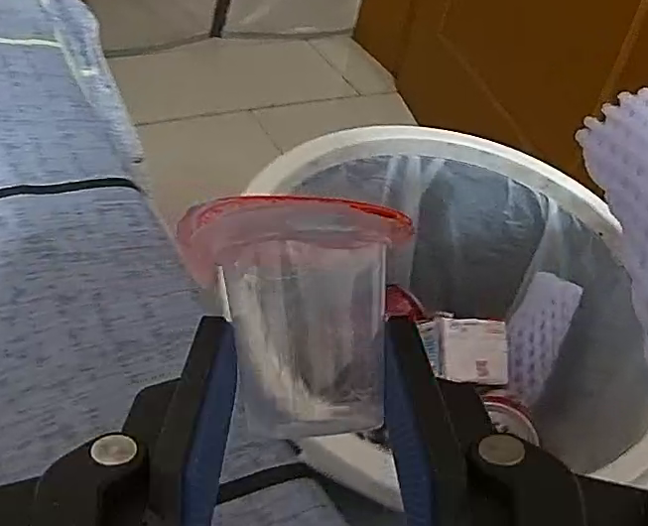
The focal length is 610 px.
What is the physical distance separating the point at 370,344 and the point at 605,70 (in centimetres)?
80.4

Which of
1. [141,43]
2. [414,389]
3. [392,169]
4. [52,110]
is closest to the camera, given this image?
[414,389]

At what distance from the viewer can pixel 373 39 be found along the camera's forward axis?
1.515 metres

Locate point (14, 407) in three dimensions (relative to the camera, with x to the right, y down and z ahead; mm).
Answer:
(-109, 55, 194)

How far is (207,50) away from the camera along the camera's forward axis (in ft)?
4.623

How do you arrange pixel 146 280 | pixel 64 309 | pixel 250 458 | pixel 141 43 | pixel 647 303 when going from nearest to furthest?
pixel 647 303 → pixel 250 458 → pixel 64 309 → pixel 146 280 → pixel 141 43

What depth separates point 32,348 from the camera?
0.211 metres

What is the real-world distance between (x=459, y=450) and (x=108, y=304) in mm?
183

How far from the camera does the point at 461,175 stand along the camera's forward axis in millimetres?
378

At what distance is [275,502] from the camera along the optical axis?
0.195 m

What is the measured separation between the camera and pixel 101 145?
30.7 cm

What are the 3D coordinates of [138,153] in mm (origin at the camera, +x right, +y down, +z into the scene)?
(-117, -67, 369)

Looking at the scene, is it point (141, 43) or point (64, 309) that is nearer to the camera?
point (64, 309)

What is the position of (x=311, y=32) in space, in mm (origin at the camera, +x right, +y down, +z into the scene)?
(-33, -614, 1550)

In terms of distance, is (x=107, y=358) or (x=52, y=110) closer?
(x=107, y=358)

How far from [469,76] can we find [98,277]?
1.026 meters

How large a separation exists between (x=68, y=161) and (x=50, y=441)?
6.08 inches

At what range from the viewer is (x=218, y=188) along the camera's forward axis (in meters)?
1.101

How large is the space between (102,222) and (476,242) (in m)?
0.247

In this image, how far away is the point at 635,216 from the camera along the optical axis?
18.1cm

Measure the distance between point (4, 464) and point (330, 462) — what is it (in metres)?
0.114

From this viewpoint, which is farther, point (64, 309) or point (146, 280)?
point (146, 280)

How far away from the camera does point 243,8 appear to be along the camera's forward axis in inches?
55.42
